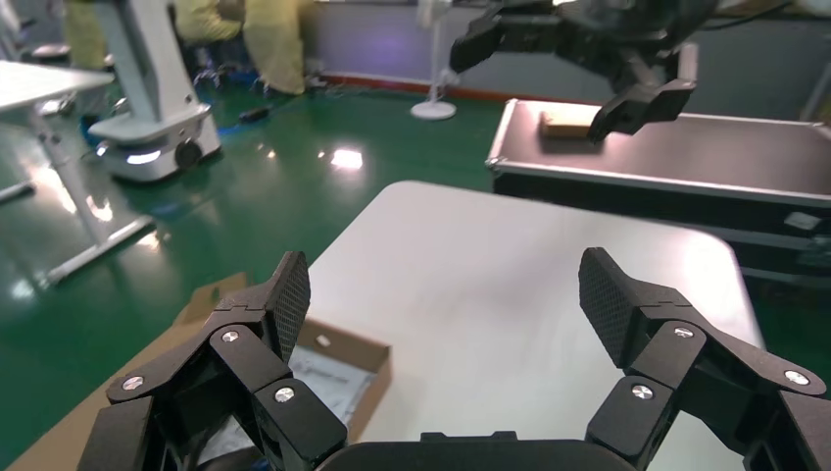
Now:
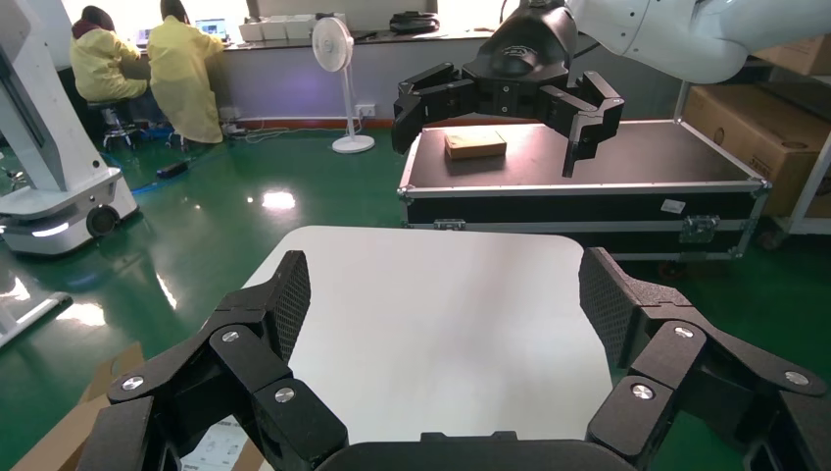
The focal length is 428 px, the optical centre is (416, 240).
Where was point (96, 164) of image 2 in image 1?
[188, 99]
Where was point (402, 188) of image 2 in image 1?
[491, 159]
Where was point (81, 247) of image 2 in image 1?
[167, 178]
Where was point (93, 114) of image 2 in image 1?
[188, 53]
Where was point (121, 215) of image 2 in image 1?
[204, 152]
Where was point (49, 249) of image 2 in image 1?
[140, 175]
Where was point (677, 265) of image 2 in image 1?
[787, 288]
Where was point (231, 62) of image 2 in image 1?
[322, 14]
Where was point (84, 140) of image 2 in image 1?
[180, 75]
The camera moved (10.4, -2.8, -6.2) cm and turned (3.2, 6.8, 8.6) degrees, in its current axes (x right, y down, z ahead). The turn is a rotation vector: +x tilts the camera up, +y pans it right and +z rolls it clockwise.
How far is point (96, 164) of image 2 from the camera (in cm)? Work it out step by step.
Same point in image 1: (188, 99)
Lens distortion: small
With the camera's turn undone = (188, 99) rotated by (-3.2, -6.8, -8.6) degrees = (104, 157)
Disparity in x = 104 - 96 = 8 px, too small to triangulate
Depth by eye ≈ 263.7 cm
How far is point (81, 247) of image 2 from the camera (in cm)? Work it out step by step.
Same point in image 1: (167, 178)
Lens distortion: small
With the camera's turn undone = (167, 178) rotated by (-3.2, -6.8, -8.6) degrees = (90, 243)
Disparity in x = 90 - 81 = 9 px, too small to triangulate
Depth by eye ≈ 243.9 cm
